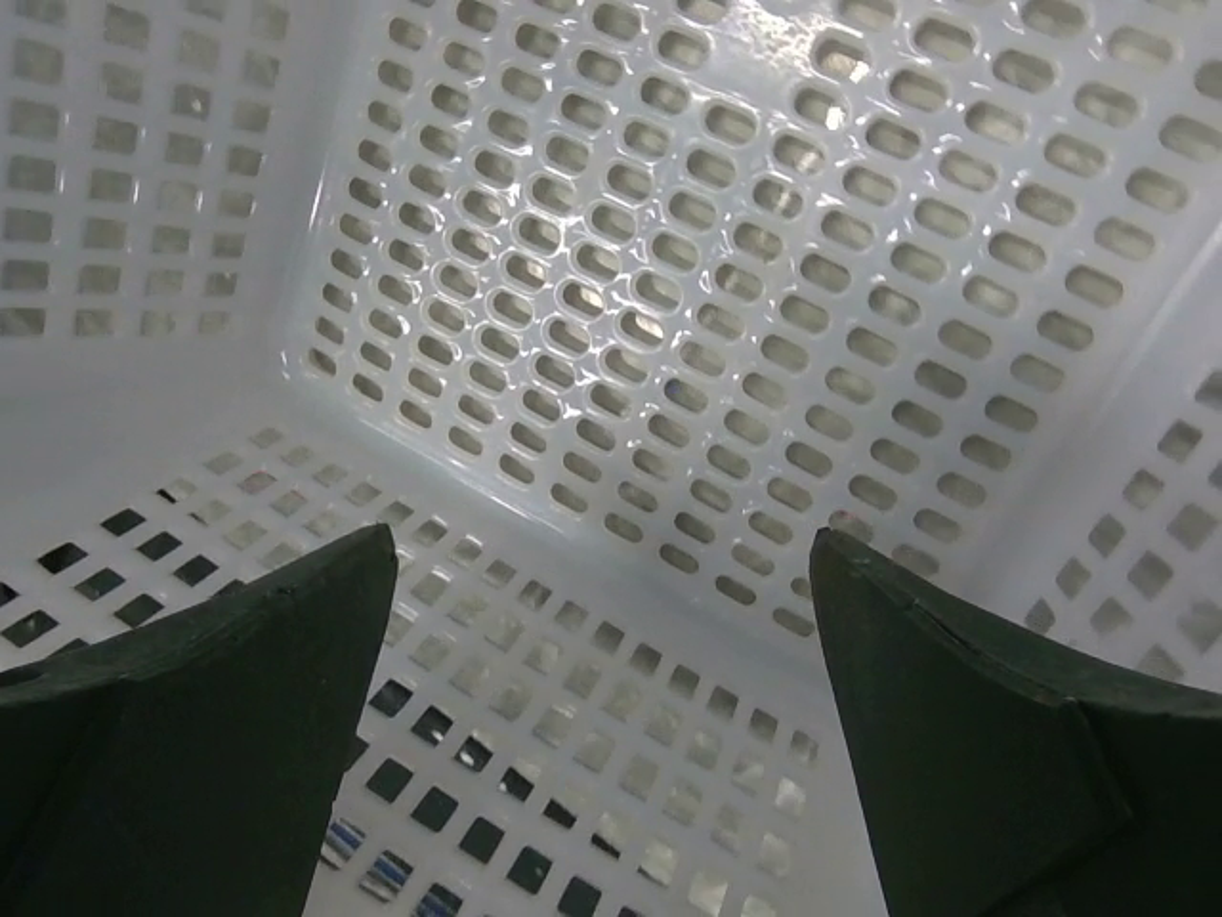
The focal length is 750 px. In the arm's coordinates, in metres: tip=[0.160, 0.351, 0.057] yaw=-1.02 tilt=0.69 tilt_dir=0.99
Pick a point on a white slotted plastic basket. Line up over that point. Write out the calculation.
White slotted plastic basket: pixel (613, 297)
Where the gripper would land: (665, 485)
Error right in the image ≈ -0.013 m
Error up in the image ≈ 0.046 m
Image right, in the arm's axes = (cos(yaw), sin(yaw)) = (cos(-1.02), sin(-1.02)) = (0.523, -0.852)
Image up, in the arm's axes = (-sin(yaw), cos(yaw)) = (0.852, 0.523)
Move = error right × image right + error up × image up = -0.013 × (0.523, -0.852) + 0.046 × (0.852, 0.523) = (0.032, 0.035) m
Goal = tip + move = (0.160, 0.351) + (0.032, 0.035) = (0.192, 0.386) m
Length of the move = √(0.032² + 0.035²) = 0.047 m
Lined up before moving (within 0.02 m)? 0.047 ≥ 0.02, so no
